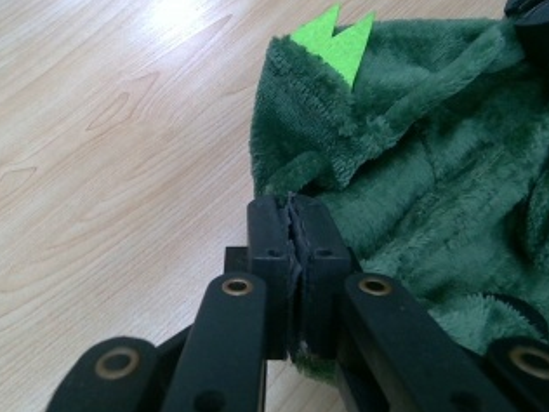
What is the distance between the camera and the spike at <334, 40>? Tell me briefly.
Looks like 11.9 centimeters.
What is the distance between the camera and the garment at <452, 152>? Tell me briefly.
Looks like 14.6 centimeters.
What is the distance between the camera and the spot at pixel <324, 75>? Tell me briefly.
Looks like 11.2 centimeters.
